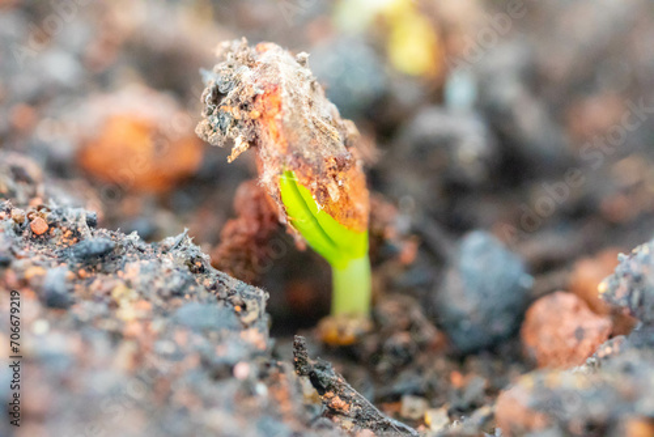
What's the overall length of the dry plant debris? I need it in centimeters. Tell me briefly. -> Looks like 1.0cm.
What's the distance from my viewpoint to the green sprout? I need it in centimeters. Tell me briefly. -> Roughly 4.2cm.
